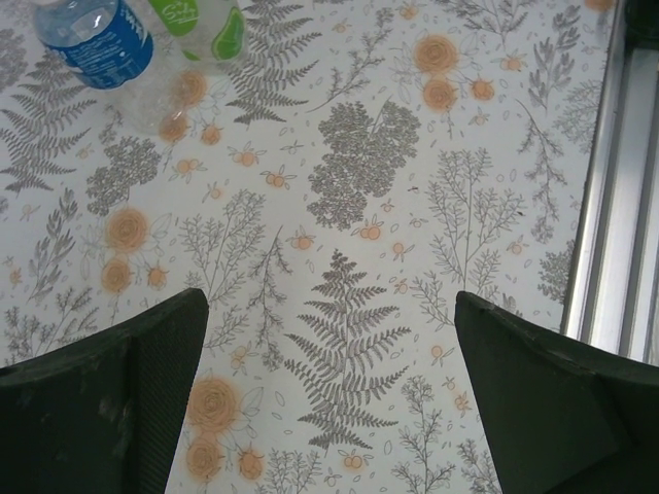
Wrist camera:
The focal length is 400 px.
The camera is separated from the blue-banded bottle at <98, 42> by 27.3 cm.
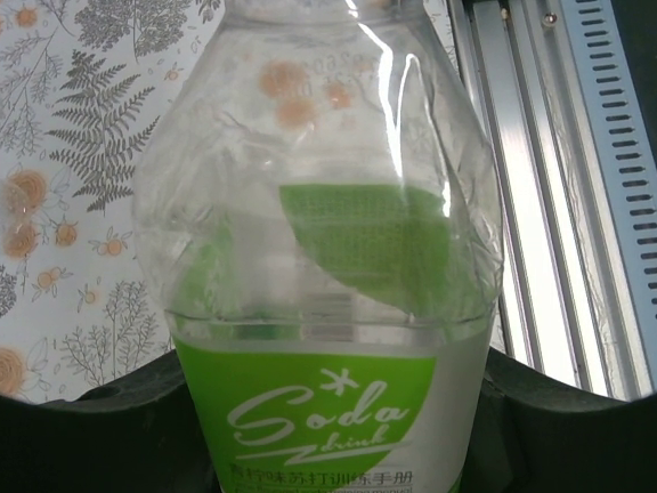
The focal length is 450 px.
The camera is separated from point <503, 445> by 6.6 cm.
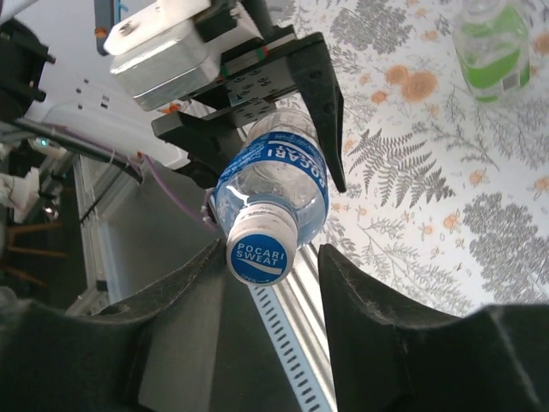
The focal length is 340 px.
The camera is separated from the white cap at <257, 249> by 14.3 cm.
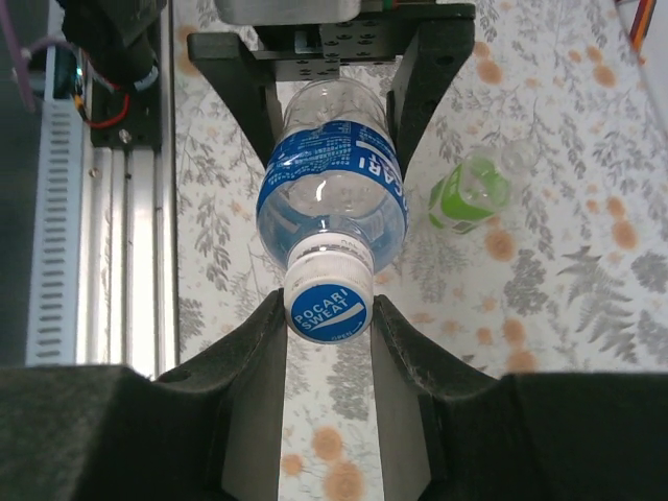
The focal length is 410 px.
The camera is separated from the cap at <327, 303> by 12.9 cm.
